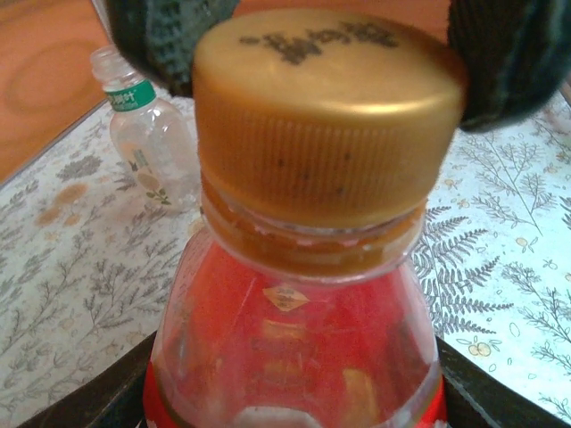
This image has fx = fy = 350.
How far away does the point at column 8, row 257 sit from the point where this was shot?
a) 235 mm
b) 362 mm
b
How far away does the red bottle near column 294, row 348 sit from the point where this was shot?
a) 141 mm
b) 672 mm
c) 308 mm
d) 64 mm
d
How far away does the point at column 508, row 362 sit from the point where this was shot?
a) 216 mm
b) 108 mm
a
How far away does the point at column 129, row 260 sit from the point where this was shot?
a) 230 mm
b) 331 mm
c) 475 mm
b
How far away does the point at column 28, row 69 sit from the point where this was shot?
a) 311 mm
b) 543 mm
b
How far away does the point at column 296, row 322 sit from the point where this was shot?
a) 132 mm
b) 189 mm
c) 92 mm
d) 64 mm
d
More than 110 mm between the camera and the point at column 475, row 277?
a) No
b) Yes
b
